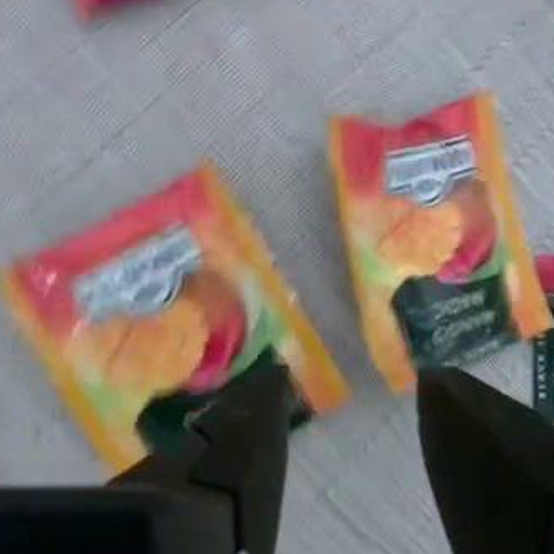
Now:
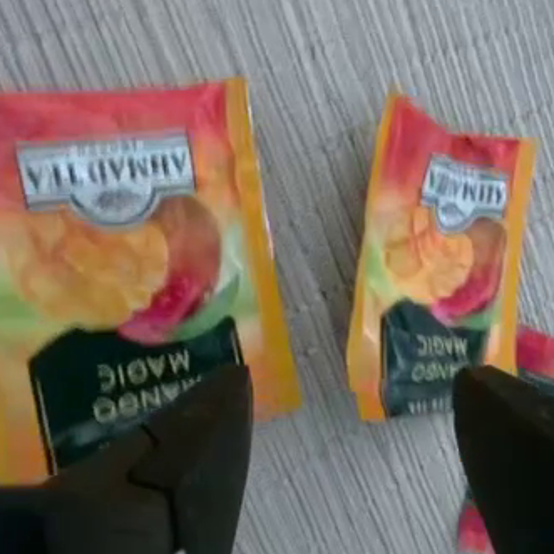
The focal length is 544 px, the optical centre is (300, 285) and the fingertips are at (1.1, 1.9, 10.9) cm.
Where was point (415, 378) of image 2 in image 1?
[439, 340]
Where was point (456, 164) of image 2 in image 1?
[414, 149]
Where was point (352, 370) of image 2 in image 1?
[377, 356]
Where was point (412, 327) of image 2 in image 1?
[425, 298]
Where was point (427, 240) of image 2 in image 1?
[412, 220]
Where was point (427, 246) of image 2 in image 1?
[414, 226]
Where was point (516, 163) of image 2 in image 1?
[476, 117]
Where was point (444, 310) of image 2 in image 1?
[451, 272]
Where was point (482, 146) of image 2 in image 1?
[434, 121]
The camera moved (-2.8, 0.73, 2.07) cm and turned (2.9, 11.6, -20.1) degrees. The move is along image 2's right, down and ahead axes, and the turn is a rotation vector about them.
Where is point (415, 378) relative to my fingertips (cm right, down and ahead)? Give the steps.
Match in image 1: (439, 340)
Lens distortion: small
Without the rotation = (439, 340) rotated by (-2.9, -11.6, 20.1) degrees = (297, 391)
Disparity in x = 297 − 415 = -118 px
Pixels from centre = 297 − 300 = -3 px
Depth = (focal length × move right − pixels from centre × move ahead) / disparity = (544 × (-2.8) − (-3) × 2.07) / (-118) = (-1523.2 − (-6.21)) / (-118) = -1516.99 / (-118) = 12.9 cm
Right of the camera = (x − centre x) × depth / focal length = (415 − 300) × 12.9 / 544 = 2.7 cm
Down from the camera = (y − centre y) × depth / focal length = (378 − 285) × 12.9 / 544 = 2.2 cm
Offset = (right, down, depth) − fingertips = (2.7, 2.2, 12.9) − (1.1, 1.9, 10.9) = (1.6, 0.3, 2.0) cm
Would closing now pinch that exact spot? no
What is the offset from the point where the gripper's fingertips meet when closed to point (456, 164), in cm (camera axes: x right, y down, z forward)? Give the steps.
Match in image 1: (414, 149)
Lens distortion: small
Without the rotation = (414, 149) rotated by (-2.9, -11.6, 20.1) degrees = (337, 208)
Disparity in x = 337 − 456 = -119 px
Pixels from centre = 337 − 300 = 37 px
Depth = (focal length × move right − pixels from centre × move ahead) / disparity = (544 × (-2.8) − 37 × 2.07) / (-119) = (-1523.2 − 76.59) / (-119) = -1599.79 / (-119) = 13.4 cm
Right of the camera = (x − centre x) × depth / focal length = (456 − 300) × 13.4 / 544 = 3.8 cm
Down from the camera = (y − centre y) × depth / focal length = (164 − 285) × 13.4 / 544 = -3.0 cm
Offset = (right, down, depth) − fingertips = (3.8, -3.0, 13.4) − (1.1, 1.9, 10.9) = (2.7, -4.9, 2.5) cm
Would closing now pinch that exact spot? no
